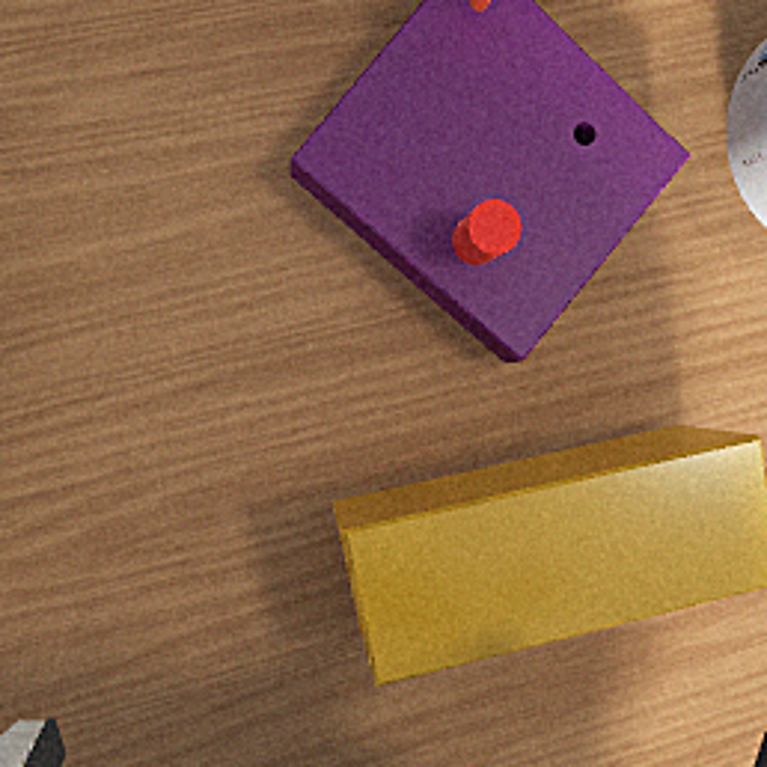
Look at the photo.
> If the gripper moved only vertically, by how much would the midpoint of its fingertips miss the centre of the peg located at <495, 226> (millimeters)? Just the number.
81
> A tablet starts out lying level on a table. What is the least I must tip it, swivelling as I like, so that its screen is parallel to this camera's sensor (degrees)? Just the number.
7
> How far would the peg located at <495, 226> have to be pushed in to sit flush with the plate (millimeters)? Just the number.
15
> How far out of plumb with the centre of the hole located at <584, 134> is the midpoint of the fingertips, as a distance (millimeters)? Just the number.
110
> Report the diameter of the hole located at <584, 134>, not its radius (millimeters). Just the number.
5
